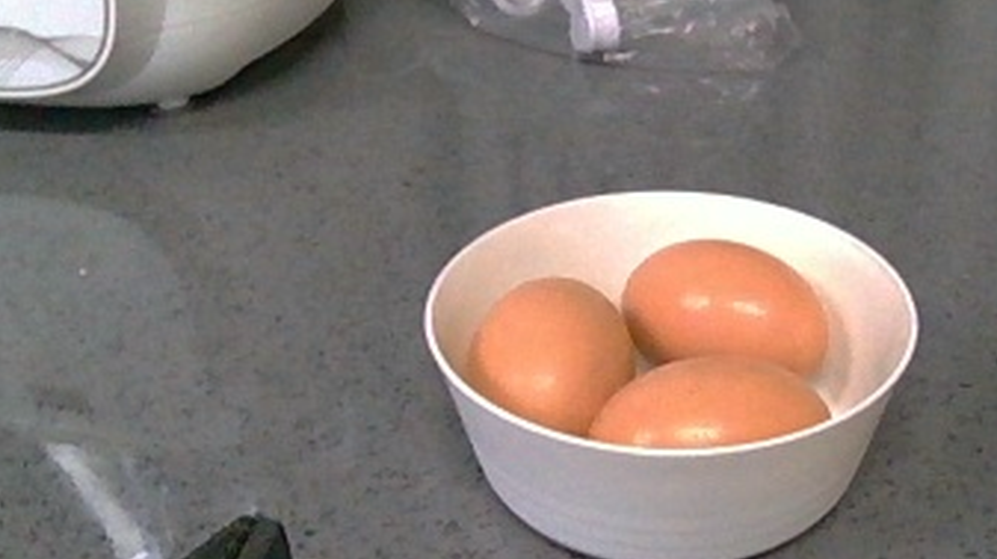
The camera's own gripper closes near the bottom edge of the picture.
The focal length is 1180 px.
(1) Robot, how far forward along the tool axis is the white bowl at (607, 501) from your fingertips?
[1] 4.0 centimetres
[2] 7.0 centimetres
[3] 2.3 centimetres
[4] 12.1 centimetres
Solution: 4
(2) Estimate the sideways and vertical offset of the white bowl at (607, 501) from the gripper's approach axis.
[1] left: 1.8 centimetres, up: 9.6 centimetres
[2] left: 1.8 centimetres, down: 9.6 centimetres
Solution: 2
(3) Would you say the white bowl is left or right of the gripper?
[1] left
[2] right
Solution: 1
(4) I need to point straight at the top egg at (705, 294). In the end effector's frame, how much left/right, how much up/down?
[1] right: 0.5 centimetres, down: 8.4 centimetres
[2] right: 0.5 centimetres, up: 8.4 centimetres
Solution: 1
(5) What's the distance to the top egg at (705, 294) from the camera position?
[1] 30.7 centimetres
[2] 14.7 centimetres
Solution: 1
